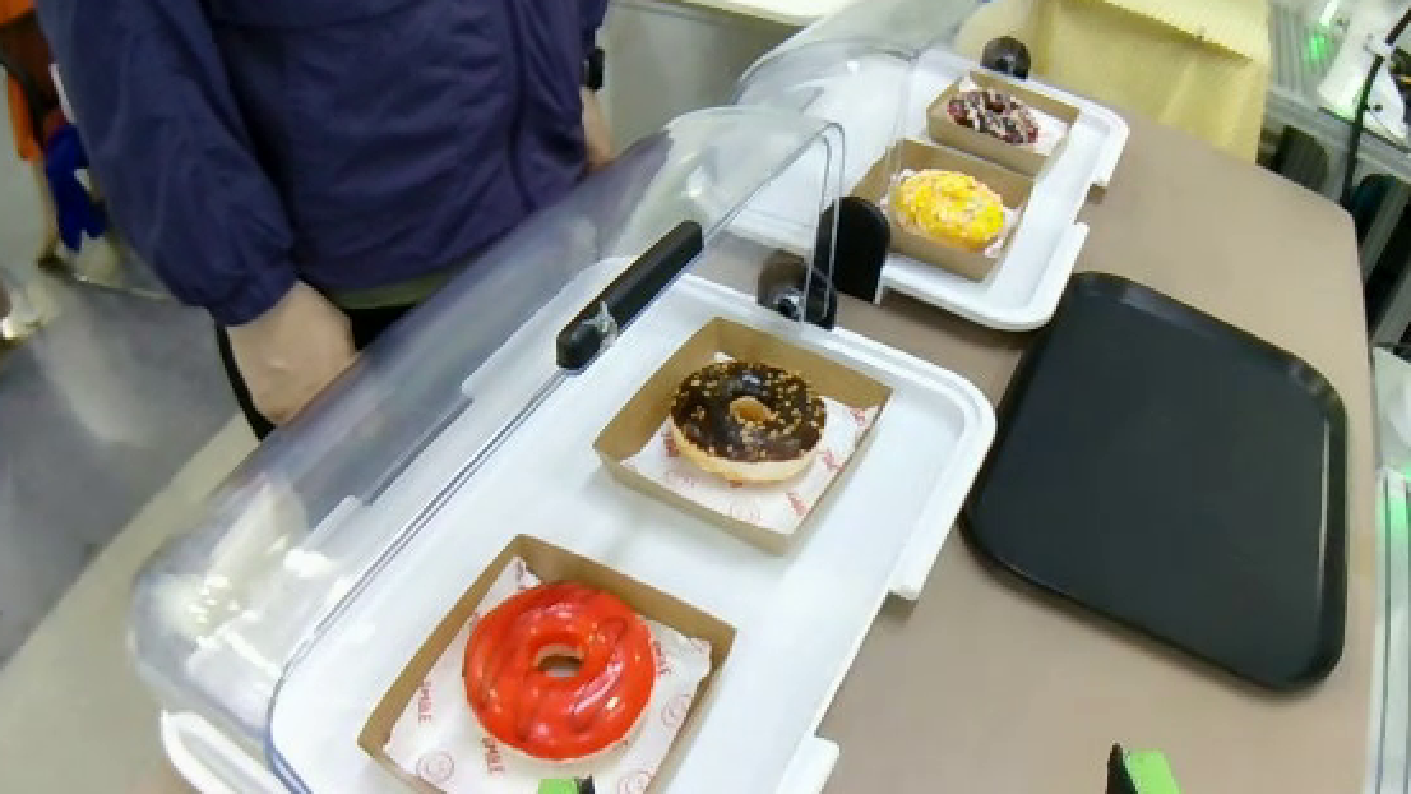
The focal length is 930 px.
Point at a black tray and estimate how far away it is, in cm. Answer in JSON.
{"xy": [1159, 486], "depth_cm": 59.5}
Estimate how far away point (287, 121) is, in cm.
50.9
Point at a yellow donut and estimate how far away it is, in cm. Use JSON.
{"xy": [945, 205], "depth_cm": 72.3}
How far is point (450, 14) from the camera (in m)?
0.526
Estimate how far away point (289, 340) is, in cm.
60.1
